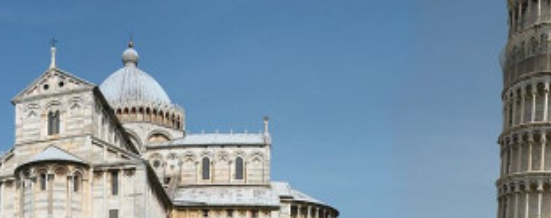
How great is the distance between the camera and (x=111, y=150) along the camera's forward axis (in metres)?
46.1

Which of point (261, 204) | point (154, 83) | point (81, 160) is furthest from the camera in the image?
point (154, 83)

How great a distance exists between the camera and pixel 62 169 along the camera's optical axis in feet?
146

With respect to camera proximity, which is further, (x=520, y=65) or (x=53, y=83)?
(x=520, y=65)

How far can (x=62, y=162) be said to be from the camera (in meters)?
44.3

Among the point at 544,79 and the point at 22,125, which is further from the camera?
the point at 544,79

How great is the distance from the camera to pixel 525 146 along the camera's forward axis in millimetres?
63061

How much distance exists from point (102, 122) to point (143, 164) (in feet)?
15.4

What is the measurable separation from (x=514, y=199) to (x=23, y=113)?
33476 millimetres

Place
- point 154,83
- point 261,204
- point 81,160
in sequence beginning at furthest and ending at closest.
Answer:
1. point 154,83
2. point 261,204
3. point 81,160

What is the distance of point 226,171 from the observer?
211 ft

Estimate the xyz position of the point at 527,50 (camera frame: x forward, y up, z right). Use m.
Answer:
(64.74, 4.04, 17.21)

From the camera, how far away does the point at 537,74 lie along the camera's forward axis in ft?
207

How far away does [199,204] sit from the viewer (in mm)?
59408

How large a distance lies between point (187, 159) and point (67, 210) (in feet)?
68.3

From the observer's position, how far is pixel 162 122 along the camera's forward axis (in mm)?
69148

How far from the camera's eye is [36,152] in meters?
46.8

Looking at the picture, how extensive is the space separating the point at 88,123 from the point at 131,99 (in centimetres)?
2323

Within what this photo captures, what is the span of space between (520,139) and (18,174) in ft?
113

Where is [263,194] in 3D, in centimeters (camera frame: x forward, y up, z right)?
(6183, -581, -85)

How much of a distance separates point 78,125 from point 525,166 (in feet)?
104

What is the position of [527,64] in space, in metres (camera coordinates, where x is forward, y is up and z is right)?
(64.24, 3.05, 17.08)

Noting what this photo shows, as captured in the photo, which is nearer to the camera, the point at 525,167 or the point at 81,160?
the point at 81,160
